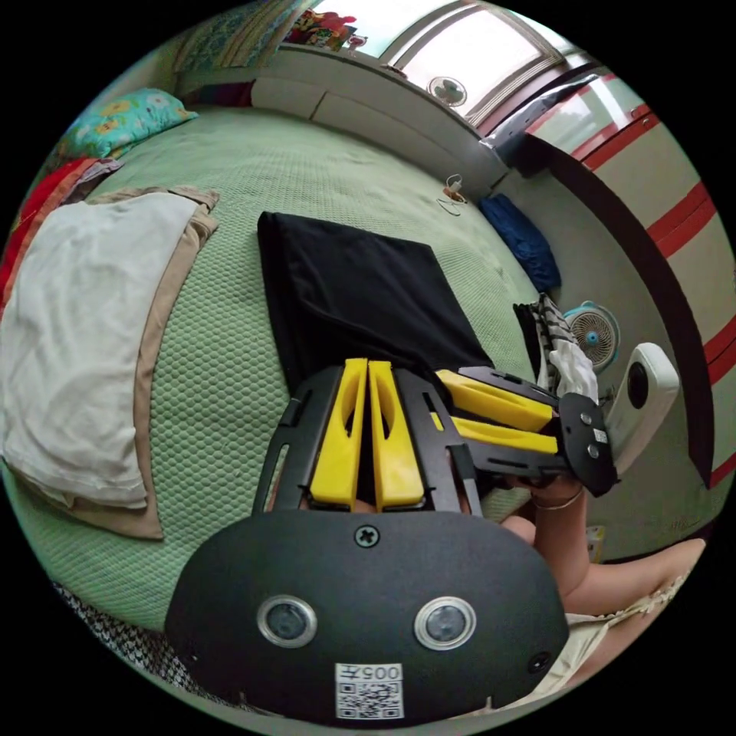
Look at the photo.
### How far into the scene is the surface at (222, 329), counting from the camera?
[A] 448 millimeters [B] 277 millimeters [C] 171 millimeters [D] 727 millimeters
[C] 171 millimeters

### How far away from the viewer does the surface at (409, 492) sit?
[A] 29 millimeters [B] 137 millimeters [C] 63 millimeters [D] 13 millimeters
[C] 63 millimeters

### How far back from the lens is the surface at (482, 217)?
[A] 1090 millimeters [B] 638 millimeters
[A] 1090 millimeters

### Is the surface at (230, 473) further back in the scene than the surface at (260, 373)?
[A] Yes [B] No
[B] No

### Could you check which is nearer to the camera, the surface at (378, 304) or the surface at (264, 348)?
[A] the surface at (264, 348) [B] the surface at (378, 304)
[A] the surface at (264, 348)

